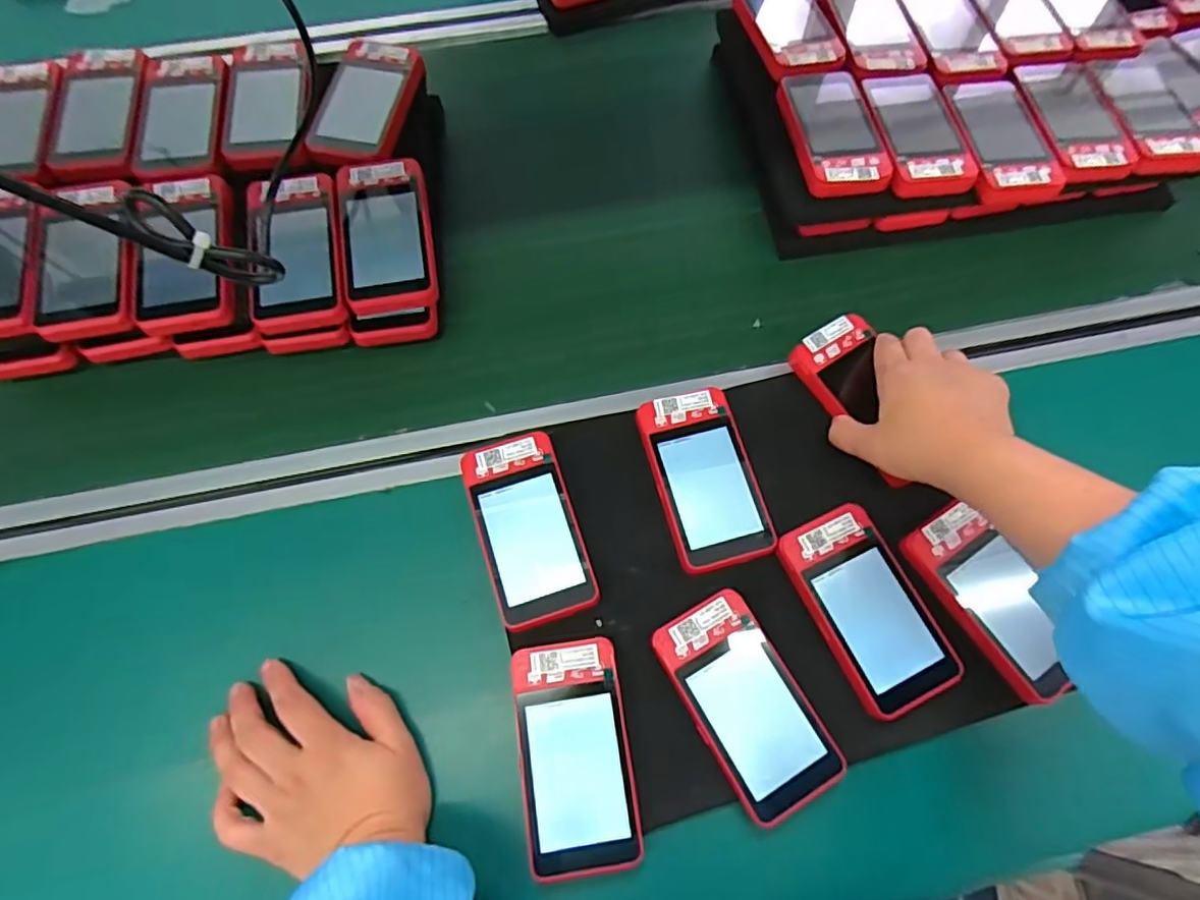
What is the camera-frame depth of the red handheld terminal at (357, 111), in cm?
49.4
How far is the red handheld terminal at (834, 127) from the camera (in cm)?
49.9
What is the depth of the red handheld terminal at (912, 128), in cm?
49.9
